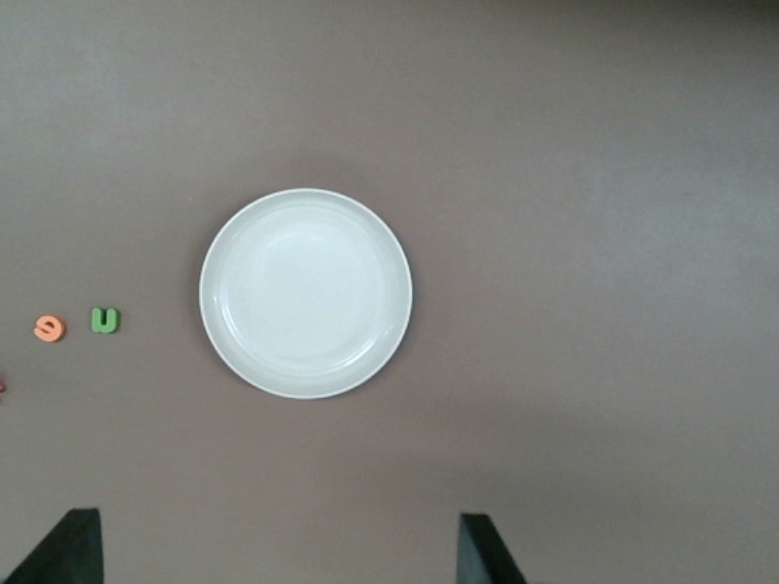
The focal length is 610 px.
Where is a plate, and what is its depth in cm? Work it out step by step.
Position in the image: (306, 281)
Edges: (231, 219), (380, 367)
Apparent span = sqrt((380 - 231)^2 + (367 - 219)^2) = 210 px
Physical span ≈ 19.9 cm
Distance from the camera = focal length * physical span / apparent span = 610 * 19.9 / 210 = 57.8 cm
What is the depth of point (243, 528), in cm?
62.2
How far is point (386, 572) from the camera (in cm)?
63.0
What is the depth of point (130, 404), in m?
0.605
